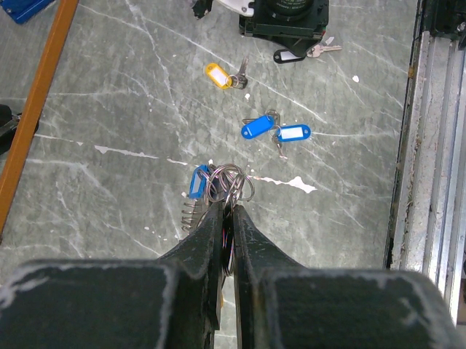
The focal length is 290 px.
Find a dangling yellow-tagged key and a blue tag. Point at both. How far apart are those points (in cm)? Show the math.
Dangling yellow-tagged key: at (214, 72), depth: about 42.5 cm
Blue tag: at (261, 125), depth: about 40.5 cm
Offset in the image plane: about 10.7 cm
Depth offset = 42.5 - 40.5 = 2.0 cm
Distance = sqrt(offset in the image plane^2 + depth offset^2) = sqrt(10.7^2 + 2.0^2) = 10.9 cm
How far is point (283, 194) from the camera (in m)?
0.396
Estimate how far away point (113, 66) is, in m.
0.441
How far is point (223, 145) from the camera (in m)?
0.411
